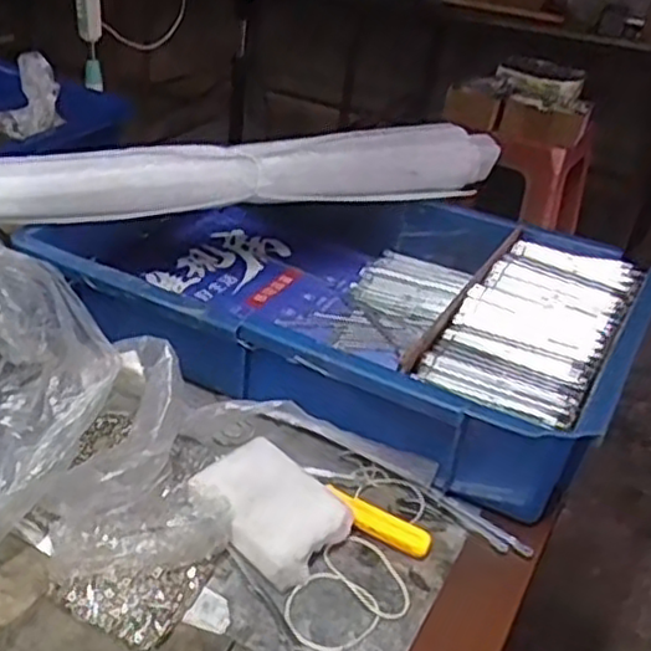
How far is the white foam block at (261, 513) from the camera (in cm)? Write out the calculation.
Opposite edges: (195, 473), (306, 579)
Physical size ≈ 8.9 cm
Apparent size = √((306 - 195)² + (579 - 473)²) = 153 px
Focal length ≈ 800 px
Depth = focal length · physical size / apparent size = 800 · 8.9 / 153 = 46.5 cm
